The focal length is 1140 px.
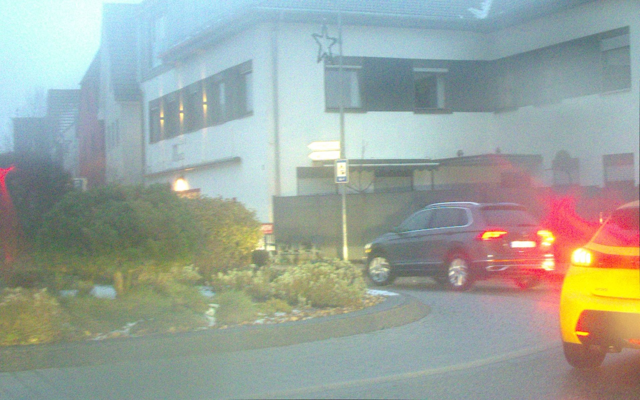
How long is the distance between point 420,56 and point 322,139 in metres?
5.84

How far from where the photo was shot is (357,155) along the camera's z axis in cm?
3159

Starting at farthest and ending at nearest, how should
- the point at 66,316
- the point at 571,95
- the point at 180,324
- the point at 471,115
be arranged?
the point at 471,115 → the point at 571,95 → the point at 180,324 → the point at 66,316

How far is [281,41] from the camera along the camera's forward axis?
113ft

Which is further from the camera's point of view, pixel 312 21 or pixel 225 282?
pixel 312 21

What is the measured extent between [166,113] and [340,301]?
3397 centimetres

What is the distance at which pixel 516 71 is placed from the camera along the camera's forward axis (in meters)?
36.9

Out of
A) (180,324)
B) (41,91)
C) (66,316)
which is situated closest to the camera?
(66,316)

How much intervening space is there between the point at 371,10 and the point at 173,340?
25923 mm

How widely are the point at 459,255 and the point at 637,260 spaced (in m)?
12.6

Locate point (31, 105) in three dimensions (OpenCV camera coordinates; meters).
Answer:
(-14.68, -4.58, 58.50)

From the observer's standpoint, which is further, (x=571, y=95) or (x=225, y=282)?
(x=571, y=95)

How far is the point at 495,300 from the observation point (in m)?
17.0

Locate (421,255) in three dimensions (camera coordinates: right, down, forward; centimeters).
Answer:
(203, 116, 2235)

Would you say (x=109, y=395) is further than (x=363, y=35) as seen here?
No

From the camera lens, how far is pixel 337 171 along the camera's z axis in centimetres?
3195

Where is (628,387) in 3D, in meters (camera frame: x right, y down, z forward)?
(2.31, 1.42, 8.50)

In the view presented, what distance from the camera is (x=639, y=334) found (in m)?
8.34

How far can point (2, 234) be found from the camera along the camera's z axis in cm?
1309

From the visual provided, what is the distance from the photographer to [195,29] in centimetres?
4353

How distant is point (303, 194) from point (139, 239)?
23.2 metres

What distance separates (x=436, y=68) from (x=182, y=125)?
1209 centimetres

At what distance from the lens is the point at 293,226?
33846mm
